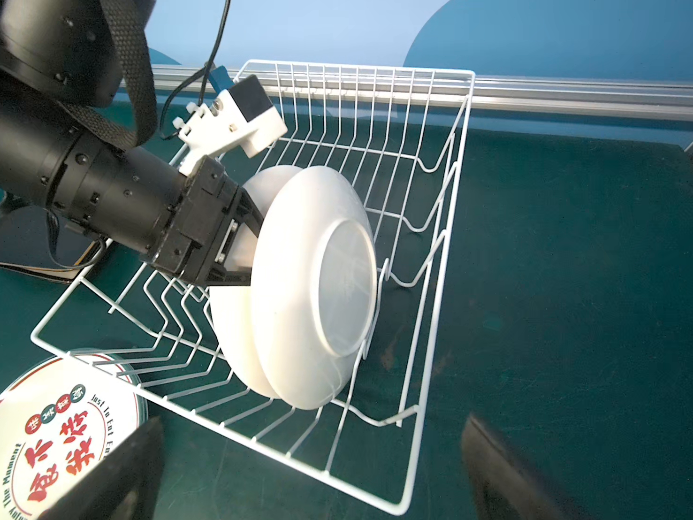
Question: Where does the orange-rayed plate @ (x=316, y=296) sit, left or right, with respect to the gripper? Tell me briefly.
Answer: The orange-rayed plate @ (x=316, y=296) is positioned to the gripper's right.

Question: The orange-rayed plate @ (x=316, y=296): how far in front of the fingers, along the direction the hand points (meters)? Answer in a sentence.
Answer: In the pointing direction, the distance still to close between the jaws and the orange-rayed plate @ (x=316, y=296) is 0.138 metres.

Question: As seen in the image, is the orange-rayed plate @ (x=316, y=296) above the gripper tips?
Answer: Yes.

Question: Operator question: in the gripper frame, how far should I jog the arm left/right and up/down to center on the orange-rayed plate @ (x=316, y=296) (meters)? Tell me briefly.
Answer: The gripper should go 0.010 metres right and 0.048 metres down.

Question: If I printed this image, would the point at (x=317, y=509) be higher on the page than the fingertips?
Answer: No.

